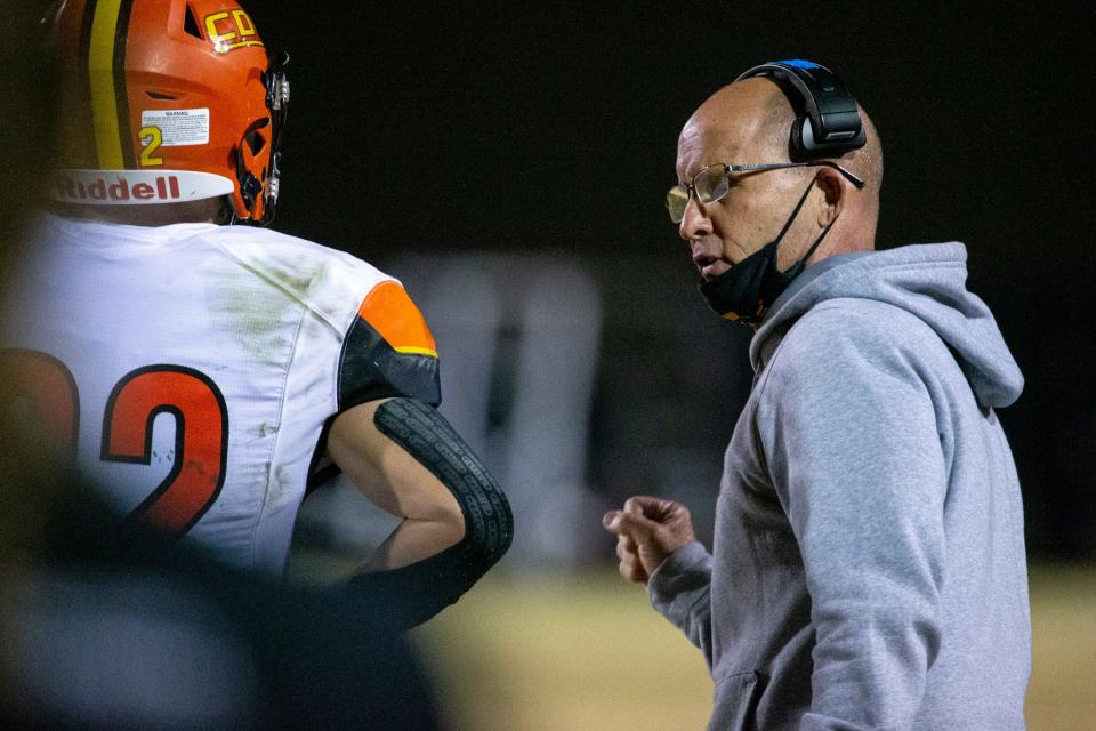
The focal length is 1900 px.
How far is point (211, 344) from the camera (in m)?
1.77
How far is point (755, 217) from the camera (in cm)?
185.5
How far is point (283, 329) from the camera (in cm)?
180.3
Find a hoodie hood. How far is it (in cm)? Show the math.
Location: (915, 295)
Opposite edges: (794, 281), (1004, 338)
Size in pixels = √((1004 − 794)² + (338 − 281)²) = 218 px
True size ≈ 19.6 cm
Distance = focal length × true size ÷ size in pixels = 1900 × 19.6 ÷ 218 = 170.8 cm
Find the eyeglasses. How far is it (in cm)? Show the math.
Location: (720, 183)
Opposite edges: (666, 197), (862, 181)
Size in pixels = √((862 − 666)² + (197 − 181)²) = 197 px
True size ≈ 19.5 cm
Distance = focal length × true size ÷ size in pixels = 1900 × 19.5 ÷ 197 = 188.1 cm
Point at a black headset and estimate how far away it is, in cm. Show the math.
Location: (815, 107)
Opposite edges: (778, 61), (848, 150)
Size in pixels = √((848 − 778)² + (150 − 61)²) = 113 px
True size ≈ 11.0 cm
Distance = focal length × true size ÷ size in pixels = 1900 × 11.0 ÷ 113 = 185.0 cm
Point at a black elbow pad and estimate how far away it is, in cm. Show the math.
Location: (475, 506)
Opposite edges: (432, 616), (443, 417)
Size in pixels = √((443 − 432)² + (616 − 417)²) = 199 px
True size ≈ 18.9 cm
Distance = focal length × true size ÷ size in pixels = 1900 × 18.9 ÷ 199 = 180.5 cm
